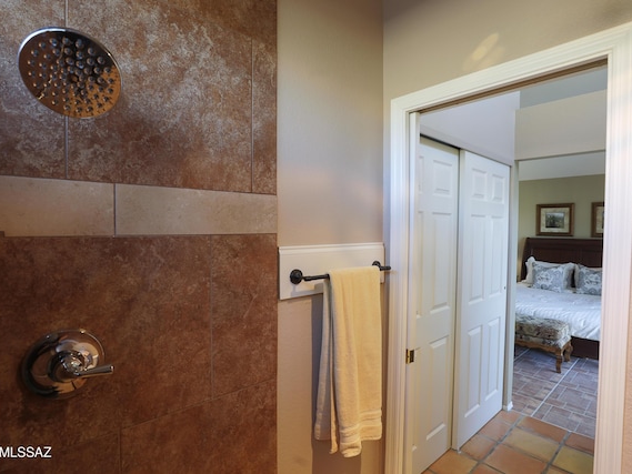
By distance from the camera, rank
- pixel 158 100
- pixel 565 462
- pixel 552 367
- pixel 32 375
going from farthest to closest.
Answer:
1. pixel 552 367
2. pixel 565 462
3. pixel 158 100
4. pixel 32 375

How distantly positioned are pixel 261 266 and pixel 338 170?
53 cm

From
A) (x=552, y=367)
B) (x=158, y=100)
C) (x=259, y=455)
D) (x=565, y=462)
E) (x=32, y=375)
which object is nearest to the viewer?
(x=32, y=375)

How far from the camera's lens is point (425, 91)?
4.43 ft

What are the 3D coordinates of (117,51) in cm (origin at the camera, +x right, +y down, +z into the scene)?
(-50, -46, 78)

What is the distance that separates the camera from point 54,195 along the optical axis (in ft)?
2.33

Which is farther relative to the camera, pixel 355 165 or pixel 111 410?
pixel 355 165

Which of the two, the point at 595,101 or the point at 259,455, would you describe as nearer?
the point at 259,455

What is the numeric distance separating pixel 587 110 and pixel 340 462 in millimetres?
2989

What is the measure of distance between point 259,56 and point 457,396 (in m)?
2.38

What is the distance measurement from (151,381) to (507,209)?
2.84m

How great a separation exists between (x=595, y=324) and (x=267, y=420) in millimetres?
4150

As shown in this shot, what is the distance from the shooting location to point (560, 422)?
2666mm

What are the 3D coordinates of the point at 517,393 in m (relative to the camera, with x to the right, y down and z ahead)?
(1.96, 1.53, 3.14)

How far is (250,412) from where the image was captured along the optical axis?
105cm

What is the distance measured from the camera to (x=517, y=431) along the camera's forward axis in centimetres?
252

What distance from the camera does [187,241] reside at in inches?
35.6

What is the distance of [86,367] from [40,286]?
0.21 m

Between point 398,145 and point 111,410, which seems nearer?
point 111,410

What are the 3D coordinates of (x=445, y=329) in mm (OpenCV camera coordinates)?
(860, 611, 2119)

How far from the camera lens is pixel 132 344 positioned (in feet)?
2.69

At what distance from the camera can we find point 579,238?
5544 millimetres

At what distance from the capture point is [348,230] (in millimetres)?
1371
